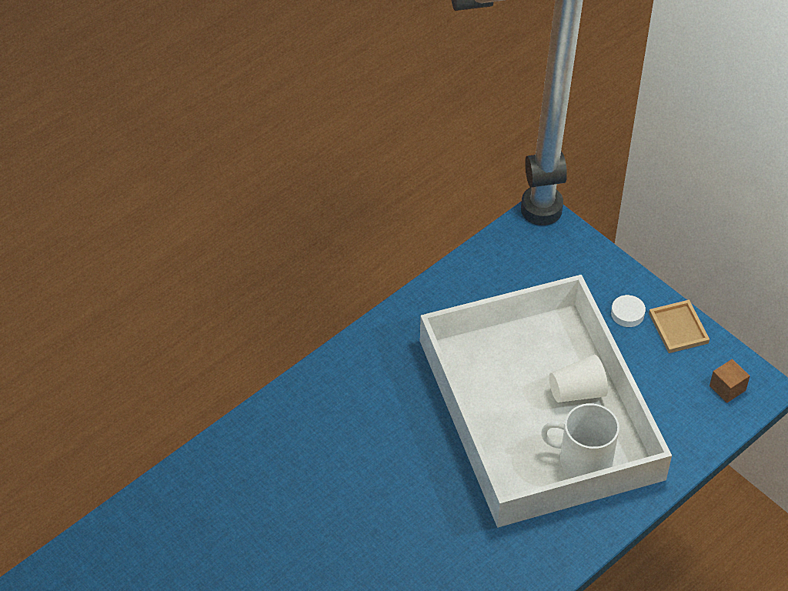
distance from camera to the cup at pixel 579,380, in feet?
10
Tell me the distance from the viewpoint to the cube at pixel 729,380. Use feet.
10
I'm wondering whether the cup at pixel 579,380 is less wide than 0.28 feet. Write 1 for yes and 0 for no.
1
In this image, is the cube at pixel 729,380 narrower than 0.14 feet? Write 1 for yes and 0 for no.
0
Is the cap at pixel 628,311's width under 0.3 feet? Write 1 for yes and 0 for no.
1
